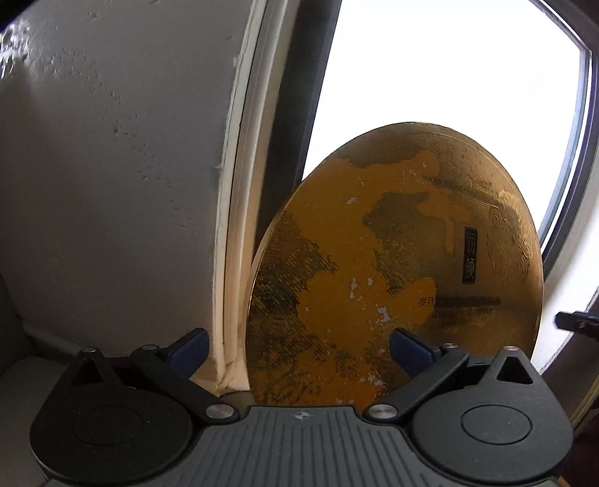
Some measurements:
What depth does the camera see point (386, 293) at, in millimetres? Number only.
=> 174
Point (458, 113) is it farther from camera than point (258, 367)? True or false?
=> true
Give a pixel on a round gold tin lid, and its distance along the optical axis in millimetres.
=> (397, 262), 176 mm
